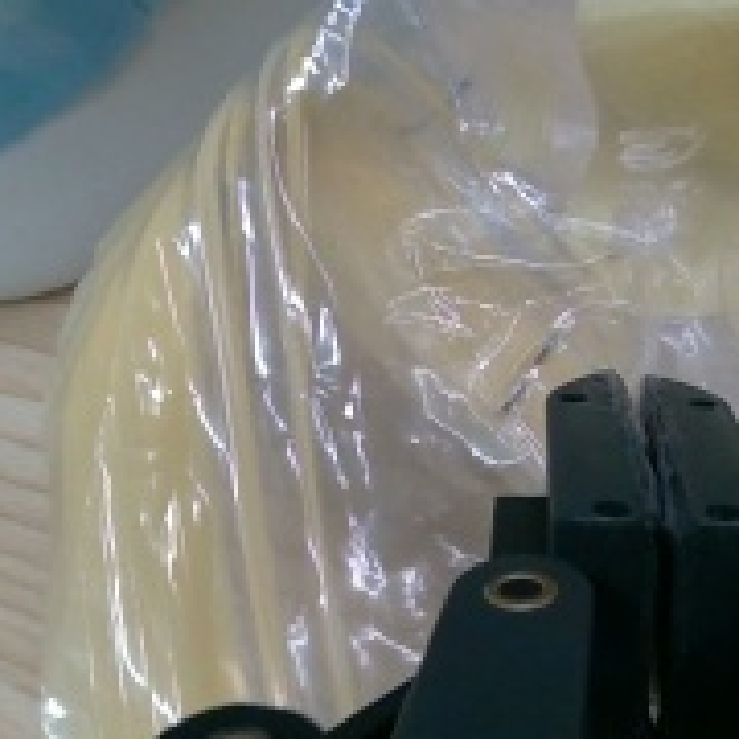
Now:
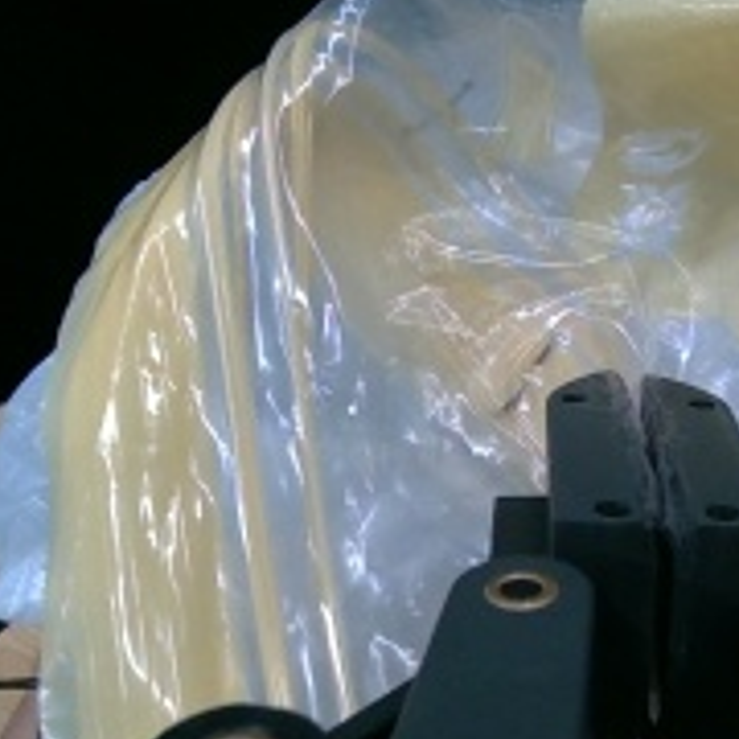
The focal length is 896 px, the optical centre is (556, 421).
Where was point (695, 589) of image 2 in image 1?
on the gripper
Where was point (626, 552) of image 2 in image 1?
on the gripper
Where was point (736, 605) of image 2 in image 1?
on the gripper
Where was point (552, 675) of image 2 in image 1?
on the gripper
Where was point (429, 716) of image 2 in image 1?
on the gripper
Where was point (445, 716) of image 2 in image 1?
on the gripper
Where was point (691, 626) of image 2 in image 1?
on the gripper
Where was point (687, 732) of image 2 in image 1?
on the gripper
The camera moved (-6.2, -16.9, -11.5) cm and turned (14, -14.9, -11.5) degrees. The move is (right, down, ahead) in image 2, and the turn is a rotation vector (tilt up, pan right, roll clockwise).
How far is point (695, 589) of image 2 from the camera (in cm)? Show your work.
Same point in image 1: it moves with the camera, so can't triangulate
Depth: about 7.9 cm
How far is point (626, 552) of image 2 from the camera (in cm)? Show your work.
Same point in image 1: it moves with the camera, so can't triangulate
Depth: about 8.1 cm
